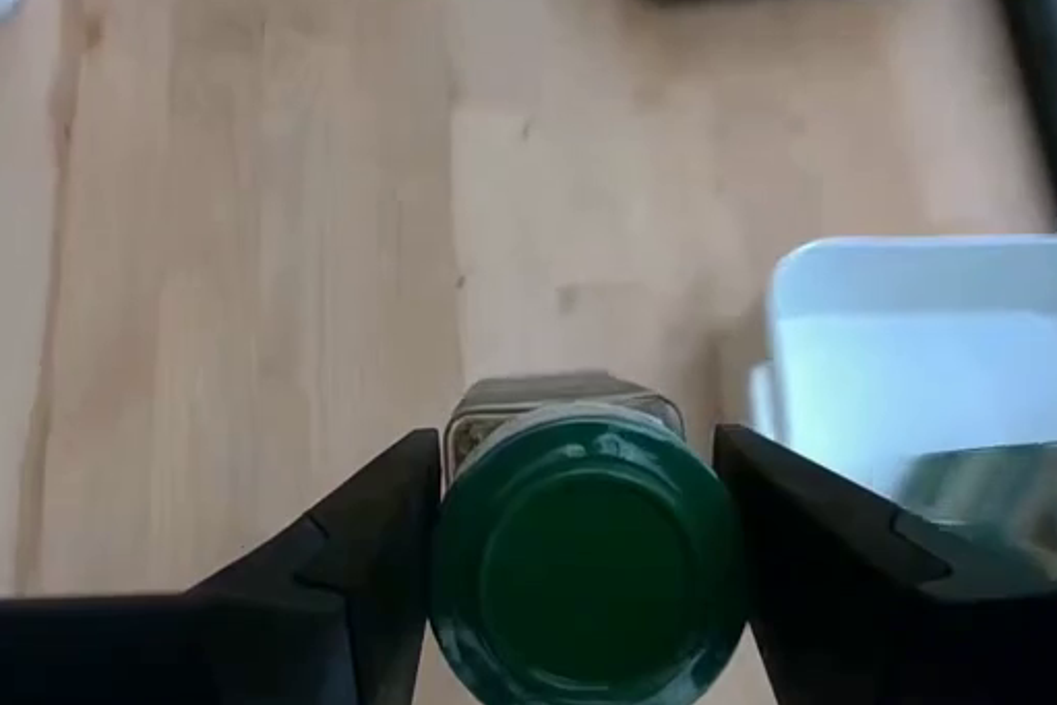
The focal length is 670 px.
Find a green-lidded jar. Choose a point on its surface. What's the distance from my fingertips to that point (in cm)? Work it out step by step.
Where the fingertips would meet: at (574, 458), depth ≈ 10.9 cm
Green-lidded jar: at (588, 590), depth ≈ 8.8 cm
Ahead = object depth − fingertip depth = 8.8 − 10.9 = -2.1 cm
Right of the fingertips ≈ 0.0 cm
Down from the fingertips ≈ 1.4 cm
Distance = √(ahead² + right² + down²) = √((-2.1)² + 0.0² + 1.4²) = 2.5 cm
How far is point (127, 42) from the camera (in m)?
0.34
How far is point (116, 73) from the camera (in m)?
0.34
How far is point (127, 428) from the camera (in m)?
0.30
